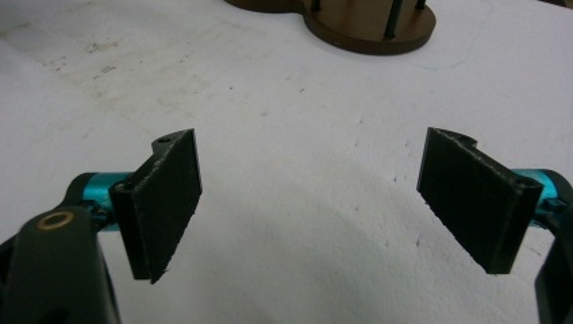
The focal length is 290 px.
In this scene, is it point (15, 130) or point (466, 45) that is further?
point (466, 45)

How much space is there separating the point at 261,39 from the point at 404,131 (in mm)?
128

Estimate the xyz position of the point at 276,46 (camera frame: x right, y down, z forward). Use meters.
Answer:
(-0.007, -0.086, 0.218)

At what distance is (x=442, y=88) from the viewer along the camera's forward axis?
193 millimetres

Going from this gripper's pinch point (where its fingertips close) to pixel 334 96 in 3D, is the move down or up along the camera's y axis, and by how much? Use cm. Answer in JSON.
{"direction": "up", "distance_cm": 4.7}

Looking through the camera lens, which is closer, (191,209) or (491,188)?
(491,188)

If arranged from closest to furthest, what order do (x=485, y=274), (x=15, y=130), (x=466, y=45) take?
(x=485, y=274), (x=15, y=130), (x=466, y=45)

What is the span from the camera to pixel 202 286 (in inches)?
4.28

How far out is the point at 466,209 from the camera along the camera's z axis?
3.23 inches

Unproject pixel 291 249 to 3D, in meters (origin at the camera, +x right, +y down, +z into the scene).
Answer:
(0.002, 0.036, 0.119)

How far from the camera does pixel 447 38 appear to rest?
237 millimetres

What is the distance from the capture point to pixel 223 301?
0.106m

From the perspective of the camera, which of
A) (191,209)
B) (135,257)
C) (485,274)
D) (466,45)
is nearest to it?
(135,257)

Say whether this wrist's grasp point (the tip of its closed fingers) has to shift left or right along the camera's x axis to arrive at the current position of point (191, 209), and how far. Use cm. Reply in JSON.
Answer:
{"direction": "left", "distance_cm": 4.0}

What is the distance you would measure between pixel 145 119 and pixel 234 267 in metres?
0.100

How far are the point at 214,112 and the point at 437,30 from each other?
203 millimetres

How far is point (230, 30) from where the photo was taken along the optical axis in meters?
0.231

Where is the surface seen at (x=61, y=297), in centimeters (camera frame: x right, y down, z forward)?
(-3.3, 2.0, 4.3)

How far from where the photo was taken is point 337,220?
0.128m

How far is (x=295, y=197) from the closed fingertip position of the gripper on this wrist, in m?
0.025

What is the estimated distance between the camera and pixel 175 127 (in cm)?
16.0

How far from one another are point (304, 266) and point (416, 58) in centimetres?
17.8

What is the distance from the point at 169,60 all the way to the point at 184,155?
0.137 m

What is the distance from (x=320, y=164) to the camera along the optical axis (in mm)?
148

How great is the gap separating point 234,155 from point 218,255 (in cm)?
5.2

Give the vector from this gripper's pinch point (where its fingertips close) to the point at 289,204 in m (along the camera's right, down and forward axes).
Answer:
(-0.007, 0.013, 0.020)

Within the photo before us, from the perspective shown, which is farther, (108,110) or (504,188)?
(108,110)
